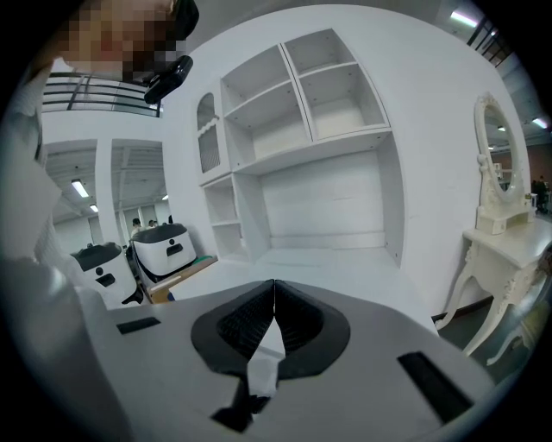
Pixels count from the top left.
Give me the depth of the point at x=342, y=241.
676 mm

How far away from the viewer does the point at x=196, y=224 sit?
1296 mm

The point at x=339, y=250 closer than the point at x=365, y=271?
no

